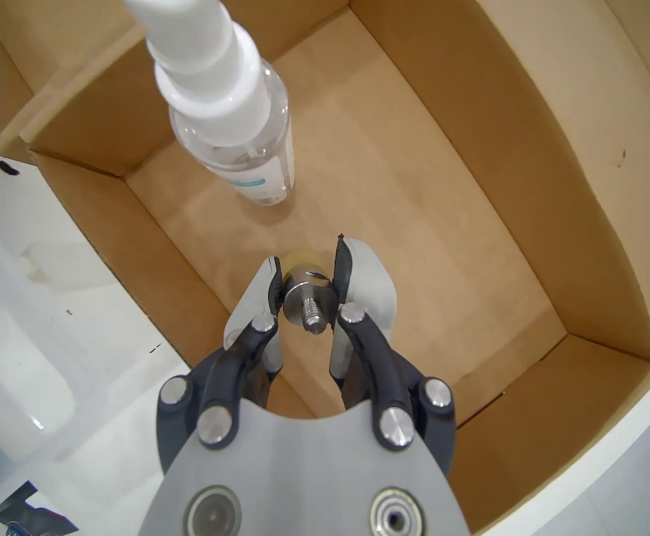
closest to cam between the spot at 220,46 and the spot at 466,423? Answer: the spot at 220,46
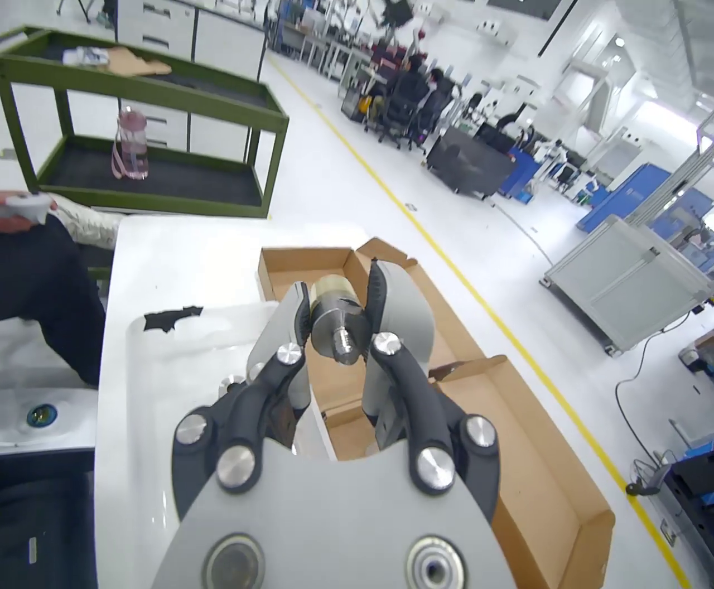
closest to cam between the black clip near 166,319 and the spot at 399,321? Answer: the spot at 399,321
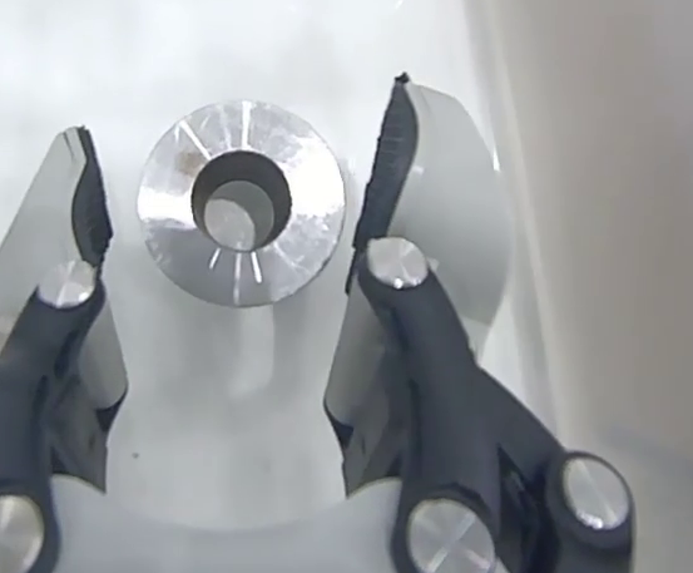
closest to cam between the spot at 201,122 and the spot at 147,60? Answer: the spot at 201,122
